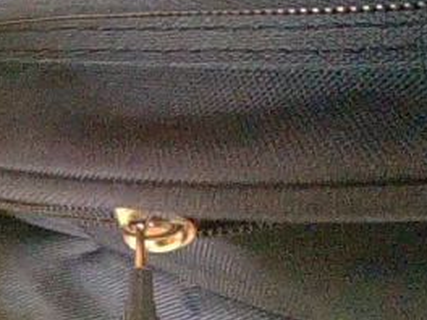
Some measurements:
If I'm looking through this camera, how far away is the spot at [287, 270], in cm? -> Roughly 13.7 centimetres.
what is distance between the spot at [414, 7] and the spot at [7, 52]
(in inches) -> Just about 3.3 inches.
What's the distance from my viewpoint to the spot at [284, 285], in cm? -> Approximately 13.8 centimetres.
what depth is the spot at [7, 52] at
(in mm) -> Approximately 139 millimetres.
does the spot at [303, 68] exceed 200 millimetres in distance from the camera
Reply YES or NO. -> NO
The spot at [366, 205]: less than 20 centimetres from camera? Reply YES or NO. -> YES
